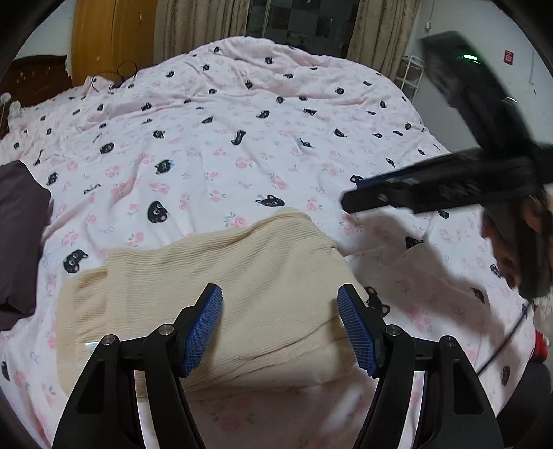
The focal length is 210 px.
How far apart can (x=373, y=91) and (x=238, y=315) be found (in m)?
0.808

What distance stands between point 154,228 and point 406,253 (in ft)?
0.843

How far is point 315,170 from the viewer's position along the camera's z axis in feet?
0.947

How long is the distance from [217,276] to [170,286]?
0.035m

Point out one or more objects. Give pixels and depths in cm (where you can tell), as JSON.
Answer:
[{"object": "cream ribbed garment", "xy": [242, 287], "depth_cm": 14.2}, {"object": "small white label", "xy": [91, 344]}, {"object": "bed", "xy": [242, 138], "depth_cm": 32.3}]

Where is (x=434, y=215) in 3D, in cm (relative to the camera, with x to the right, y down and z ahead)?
(24.9, -2.9, 26.6)

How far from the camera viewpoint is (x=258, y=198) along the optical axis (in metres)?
0.241

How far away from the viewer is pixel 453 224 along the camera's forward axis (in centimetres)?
26.2

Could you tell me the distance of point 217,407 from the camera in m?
0.089

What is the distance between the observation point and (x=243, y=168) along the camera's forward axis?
277 millimetres

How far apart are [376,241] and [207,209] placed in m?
0.181

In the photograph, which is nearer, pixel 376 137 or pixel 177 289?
pixel 177 289

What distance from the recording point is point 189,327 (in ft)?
0.254

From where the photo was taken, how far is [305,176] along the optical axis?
0.907 feet

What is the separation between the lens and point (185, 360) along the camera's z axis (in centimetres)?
6.4

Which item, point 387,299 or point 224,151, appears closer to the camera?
point 387,299

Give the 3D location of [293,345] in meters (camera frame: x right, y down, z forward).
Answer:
(0.010, 0.069, 0.118)

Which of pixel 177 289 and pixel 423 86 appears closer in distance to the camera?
pixel 177 289
